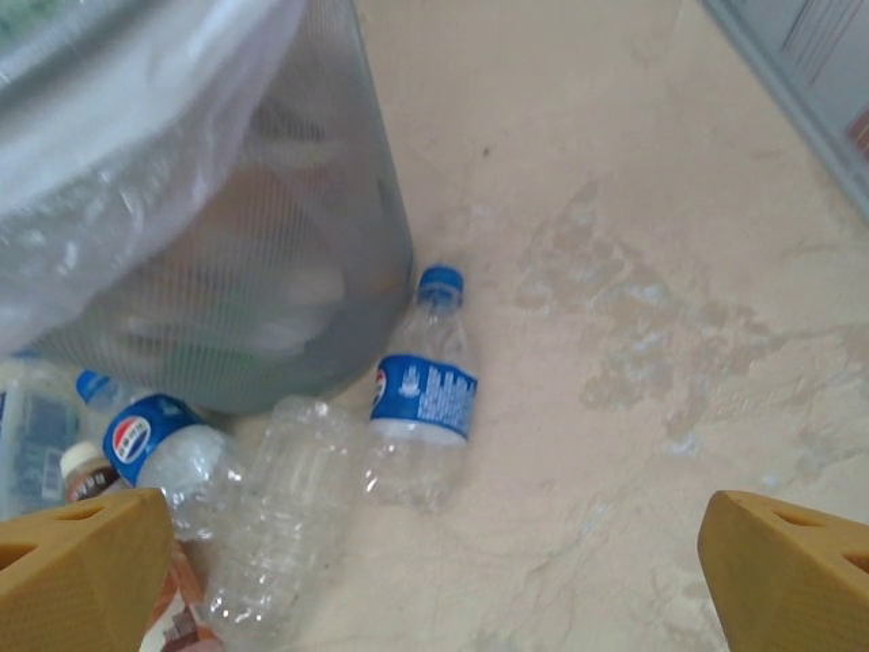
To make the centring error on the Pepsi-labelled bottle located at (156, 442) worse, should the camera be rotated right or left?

Right.

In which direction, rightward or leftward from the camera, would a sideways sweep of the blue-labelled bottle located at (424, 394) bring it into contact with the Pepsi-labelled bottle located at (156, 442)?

Leftward.

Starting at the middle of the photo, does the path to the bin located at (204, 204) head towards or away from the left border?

Towards.

